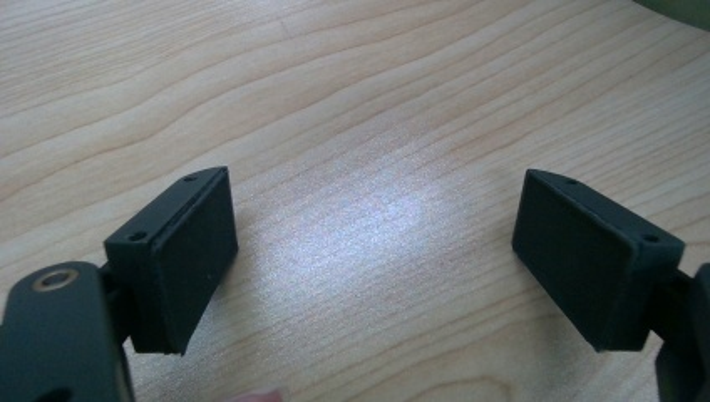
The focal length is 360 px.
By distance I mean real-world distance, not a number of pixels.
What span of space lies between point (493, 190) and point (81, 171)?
128mm

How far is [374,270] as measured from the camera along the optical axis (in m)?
0.10

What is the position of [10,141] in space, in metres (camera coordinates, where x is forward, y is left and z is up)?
(0.116, 0.110, 0.019)

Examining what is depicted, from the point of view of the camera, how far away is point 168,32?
13.6cm

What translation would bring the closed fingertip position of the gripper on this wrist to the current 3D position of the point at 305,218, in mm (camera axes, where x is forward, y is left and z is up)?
(-1, 19, -10)

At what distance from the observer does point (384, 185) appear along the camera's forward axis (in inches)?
4.41

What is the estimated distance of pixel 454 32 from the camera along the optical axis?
0.14 meters

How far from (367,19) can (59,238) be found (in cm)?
12.7

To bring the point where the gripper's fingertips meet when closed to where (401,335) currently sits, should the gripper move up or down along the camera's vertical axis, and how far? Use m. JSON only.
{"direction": "down", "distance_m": 0.040}

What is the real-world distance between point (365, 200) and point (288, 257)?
28mm

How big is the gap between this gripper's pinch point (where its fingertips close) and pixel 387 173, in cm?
0.9

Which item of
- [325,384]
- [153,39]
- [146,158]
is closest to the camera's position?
[325,384]

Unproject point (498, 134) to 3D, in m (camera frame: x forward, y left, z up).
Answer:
(0.120, -0.048, 0.022)

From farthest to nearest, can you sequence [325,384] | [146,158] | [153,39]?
[153,39] > [146,158] > [325,384]

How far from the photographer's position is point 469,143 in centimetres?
11.9

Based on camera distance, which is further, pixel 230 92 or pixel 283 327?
pixel 230 92

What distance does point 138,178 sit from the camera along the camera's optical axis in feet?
0.36

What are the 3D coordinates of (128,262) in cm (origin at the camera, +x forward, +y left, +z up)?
(6.4, 4.0, -1.1)

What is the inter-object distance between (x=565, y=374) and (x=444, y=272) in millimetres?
38

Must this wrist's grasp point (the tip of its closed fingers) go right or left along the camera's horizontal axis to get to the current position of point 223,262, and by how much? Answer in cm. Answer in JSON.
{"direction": "left", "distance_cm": 3.8}

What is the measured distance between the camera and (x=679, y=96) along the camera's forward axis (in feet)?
0.42

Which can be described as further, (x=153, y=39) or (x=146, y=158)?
(x=153, y=39)

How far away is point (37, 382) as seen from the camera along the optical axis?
4.5cm

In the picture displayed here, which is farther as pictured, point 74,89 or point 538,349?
point 74,89

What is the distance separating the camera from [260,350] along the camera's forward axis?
92mm

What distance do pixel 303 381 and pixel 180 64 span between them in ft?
0.37

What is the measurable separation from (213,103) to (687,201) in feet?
0.51
